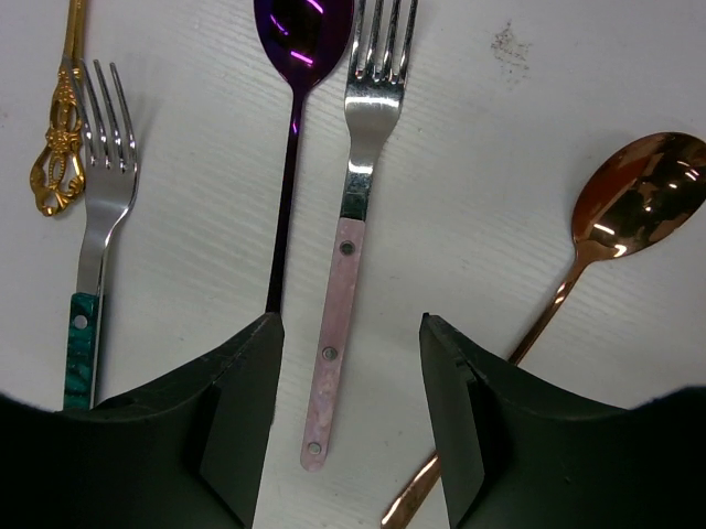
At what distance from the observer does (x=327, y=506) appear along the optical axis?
8.02 inches

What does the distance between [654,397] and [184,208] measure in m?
0.22

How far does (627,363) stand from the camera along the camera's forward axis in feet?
0.61

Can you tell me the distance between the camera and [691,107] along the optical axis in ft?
0.56

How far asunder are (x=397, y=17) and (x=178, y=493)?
17.7 centimetres

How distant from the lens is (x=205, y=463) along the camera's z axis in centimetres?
7.5

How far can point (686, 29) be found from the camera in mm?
167

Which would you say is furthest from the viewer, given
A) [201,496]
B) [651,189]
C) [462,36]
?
[462,36]

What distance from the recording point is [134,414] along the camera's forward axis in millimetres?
63

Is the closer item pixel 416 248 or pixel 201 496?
pixel 201 496

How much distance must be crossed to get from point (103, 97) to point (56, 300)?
9.6 cm

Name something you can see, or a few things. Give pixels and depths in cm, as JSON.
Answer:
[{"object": "purple spoon", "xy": [300, 33], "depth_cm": 16.2}, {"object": "teal-handled fork", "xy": [94, 220], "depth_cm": 19.3}, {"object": "copper spoon", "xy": [640, 211], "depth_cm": 15.6}, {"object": "pink-handled fork", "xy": [343, 277], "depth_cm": 18.4}]

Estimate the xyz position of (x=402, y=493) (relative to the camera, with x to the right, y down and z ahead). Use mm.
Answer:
(25, 107, 201)

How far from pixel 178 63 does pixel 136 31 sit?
23mm

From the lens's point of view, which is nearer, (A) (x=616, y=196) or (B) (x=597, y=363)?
(A) (x=616, y=196)

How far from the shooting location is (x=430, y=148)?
7.10 inches

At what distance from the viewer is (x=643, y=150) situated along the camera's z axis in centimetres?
15.4

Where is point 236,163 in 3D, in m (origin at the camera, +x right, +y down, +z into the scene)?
(-0.048, -0.043, 0.187)
